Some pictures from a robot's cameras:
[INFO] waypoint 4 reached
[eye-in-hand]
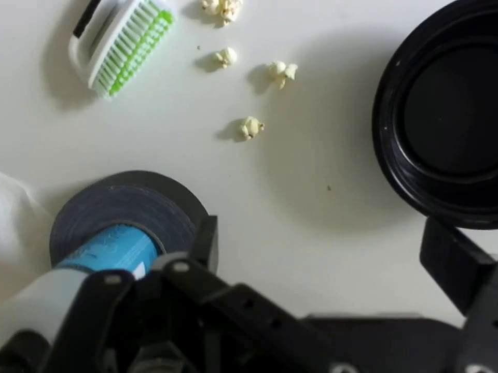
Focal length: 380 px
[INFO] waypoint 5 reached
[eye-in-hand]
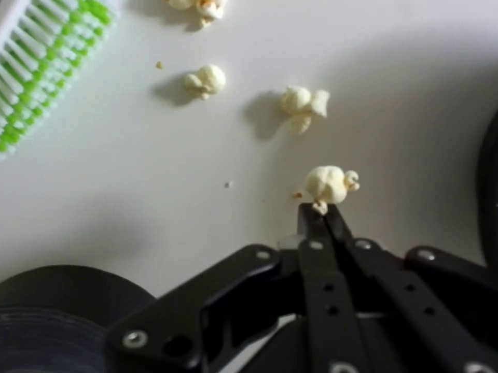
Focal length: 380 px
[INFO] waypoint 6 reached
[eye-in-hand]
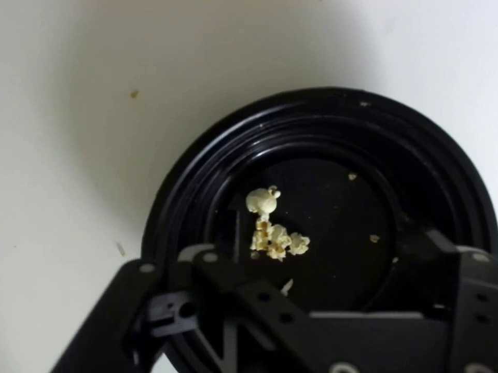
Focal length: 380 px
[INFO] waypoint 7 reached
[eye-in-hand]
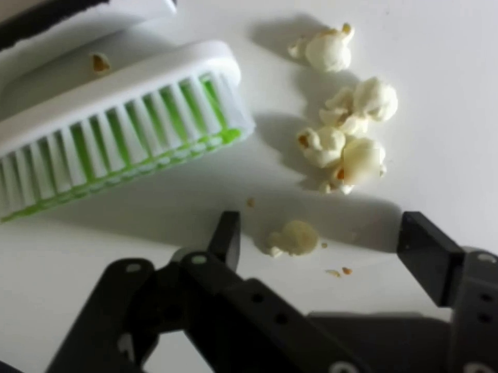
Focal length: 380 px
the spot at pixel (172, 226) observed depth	0.161 m
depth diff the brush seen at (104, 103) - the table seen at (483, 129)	-0.042 m
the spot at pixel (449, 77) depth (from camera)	0.153 m
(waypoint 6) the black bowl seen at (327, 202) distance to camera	0.237 m
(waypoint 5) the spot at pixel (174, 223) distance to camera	0.227 m
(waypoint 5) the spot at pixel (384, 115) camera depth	0.210 m
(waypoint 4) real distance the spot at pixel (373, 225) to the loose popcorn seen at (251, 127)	0.153 m
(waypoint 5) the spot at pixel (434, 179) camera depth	0.218 m
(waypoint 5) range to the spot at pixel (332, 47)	0.201 m
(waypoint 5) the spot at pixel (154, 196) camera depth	0.223 m
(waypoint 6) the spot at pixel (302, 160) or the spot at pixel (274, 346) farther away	the spot at pixel (302, 160)
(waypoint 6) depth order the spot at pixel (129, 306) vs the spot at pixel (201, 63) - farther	the spot at pixel (201, 63)
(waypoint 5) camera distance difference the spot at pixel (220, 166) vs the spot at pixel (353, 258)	0.098 m
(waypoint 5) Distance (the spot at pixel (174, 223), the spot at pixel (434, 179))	0.152 m
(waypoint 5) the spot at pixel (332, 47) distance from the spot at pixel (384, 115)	0.047 m
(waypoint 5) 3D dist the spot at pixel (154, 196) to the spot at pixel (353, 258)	0.137 m
